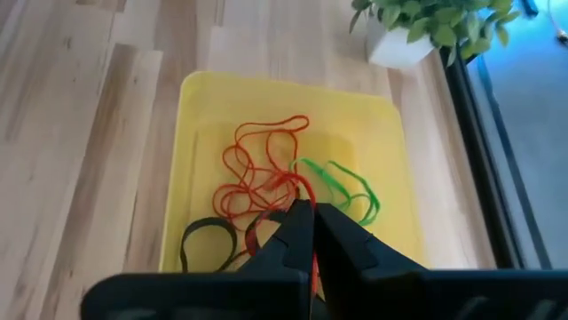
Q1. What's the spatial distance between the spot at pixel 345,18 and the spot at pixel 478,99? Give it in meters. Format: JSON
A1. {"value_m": 0.206}

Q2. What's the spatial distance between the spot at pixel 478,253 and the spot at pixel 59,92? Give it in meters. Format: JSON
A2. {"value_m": 0.435}

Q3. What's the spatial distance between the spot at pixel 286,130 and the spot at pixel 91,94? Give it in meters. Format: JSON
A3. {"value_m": 0.179}

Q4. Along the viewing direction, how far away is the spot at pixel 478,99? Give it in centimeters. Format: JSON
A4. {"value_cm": 37.4}

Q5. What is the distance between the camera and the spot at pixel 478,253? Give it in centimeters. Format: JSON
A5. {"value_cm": 30.4}

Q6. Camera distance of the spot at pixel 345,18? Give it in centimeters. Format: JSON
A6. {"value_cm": 38.6}

